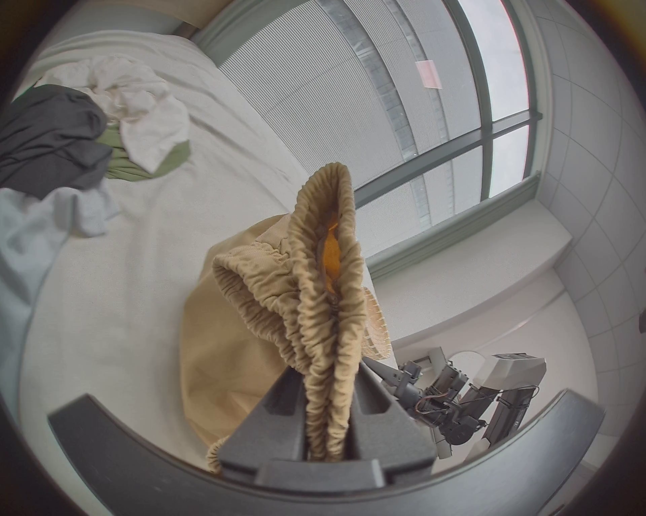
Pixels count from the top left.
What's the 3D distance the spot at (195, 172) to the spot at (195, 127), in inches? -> 6.1 in
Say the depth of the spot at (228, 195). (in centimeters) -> 32.2 cm
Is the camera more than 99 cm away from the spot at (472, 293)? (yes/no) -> yes
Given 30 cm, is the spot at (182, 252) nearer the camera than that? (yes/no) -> yes
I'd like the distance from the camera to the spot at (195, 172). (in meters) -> 0.259 m
